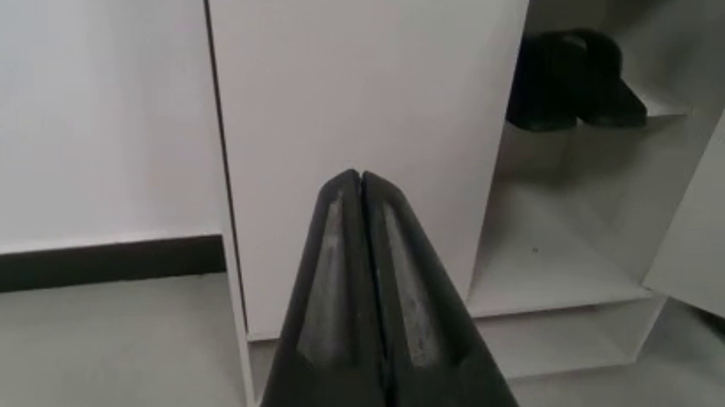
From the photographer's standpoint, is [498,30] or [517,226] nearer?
[498,30]

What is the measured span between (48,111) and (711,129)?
0.748 meters

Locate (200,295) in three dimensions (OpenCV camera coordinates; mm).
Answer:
(-226, 127, 786)

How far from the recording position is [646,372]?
759mm

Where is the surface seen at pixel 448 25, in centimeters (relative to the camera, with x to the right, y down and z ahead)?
(6.4, -13.3, 44.2)

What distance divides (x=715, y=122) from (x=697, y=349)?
13.77 inches

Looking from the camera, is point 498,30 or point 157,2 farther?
point 157,2

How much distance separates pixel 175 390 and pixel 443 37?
50.2 cm

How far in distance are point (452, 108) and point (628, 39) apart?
14.00 inches

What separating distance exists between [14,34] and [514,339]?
70.2 cm

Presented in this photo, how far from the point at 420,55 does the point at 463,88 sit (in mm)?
55

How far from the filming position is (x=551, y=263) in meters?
0.739

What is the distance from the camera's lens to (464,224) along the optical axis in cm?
58.7

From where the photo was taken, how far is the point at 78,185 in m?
0.764

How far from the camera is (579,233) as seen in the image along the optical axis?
78.1 cm

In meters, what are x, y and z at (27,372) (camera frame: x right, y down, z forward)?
(-0.409, 0.207, 0.667)

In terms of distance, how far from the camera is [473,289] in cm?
69.5

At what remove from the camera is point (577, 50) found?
65.8cm

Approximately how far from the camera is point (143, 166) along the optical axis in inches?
30.30

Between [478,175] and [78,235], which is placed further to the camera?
[78,235]

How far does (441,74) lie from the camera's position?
0.465m
